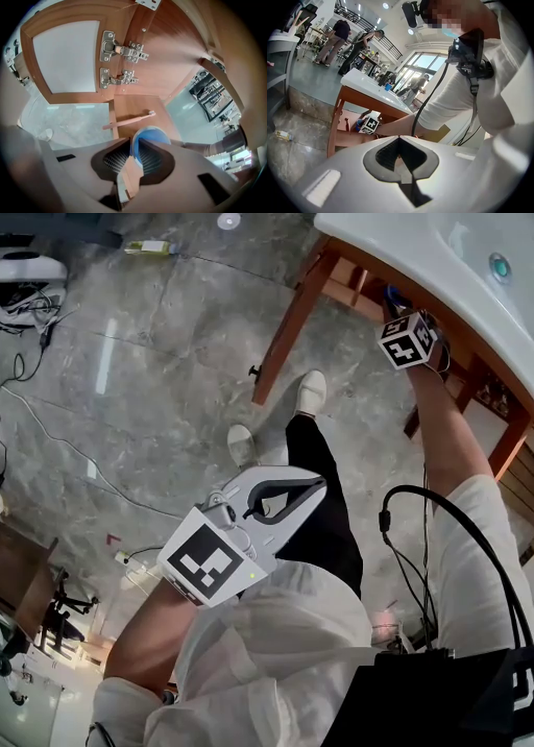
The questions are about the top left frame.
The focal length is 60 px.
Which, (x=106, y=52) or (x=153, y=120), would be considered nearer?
(x=106, y=52)

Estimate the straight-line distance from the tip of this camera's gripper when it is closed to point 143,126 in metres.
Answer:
0.090

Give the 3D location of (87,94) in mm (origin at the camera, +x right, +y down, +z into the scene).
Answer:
(-155, -41, 176)

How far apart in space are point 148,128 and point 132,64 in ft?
0.541

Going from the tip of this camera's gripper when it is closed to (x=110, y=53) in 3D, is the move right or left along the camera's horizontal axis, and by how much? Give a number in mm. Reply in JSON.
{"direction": "left", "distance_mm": 44}

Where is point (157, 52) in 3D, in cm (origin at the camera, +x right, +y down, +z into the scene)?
(6.2, -14.7, 13.6)

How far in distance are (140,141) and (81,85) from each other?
0.208 metres

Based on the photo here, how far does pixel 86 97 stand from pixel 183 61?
37.3 cm

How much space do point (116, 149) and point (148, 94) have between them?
26.1cm

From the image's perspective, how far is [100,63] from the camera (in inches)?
4.55

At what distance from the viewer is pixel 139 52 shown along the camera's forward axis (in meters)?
0.118

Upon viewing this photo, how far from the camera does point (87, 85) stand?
154 mm

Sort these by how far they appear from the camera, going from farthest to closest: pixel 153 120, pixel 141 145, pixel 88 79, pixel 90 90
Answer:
pixel 153 120 > pixel 90 90 > pixel 88 79 > pixel 141 145

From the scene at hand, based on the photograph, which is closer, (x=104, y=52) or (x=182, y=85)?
(x=104, y=52)

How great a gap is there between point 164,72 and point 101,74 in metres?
0.206

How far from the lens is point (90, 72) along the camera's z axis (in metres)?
0.127

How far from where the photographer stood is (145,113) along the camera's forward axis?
222 millimetres

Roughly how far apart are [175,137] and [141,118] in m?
0.148

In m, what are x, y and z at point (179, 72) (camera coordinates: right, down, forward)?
(0.185, -0.141, 0.210)

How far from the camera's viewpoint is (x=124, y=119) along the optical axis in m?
0.186

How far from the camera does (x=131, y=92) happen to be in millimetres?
249

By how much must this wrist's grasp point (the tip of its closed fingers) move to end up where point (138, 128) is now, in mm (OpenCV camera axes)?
(19, 15, 74)

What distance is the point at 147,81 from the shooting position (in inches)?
8.57

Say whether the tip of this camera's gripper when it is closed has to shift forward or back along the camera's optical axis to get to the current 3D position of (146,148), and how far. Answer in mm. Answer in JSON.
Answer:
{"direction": "back", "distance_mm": 26}

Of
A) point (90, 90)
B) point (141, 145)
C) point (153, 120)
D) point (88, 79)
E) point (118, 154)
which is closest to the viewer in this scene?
point (118, 154)

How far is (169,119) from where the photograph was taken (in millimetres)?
239

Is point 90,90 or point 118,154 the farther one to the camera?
point 90,90
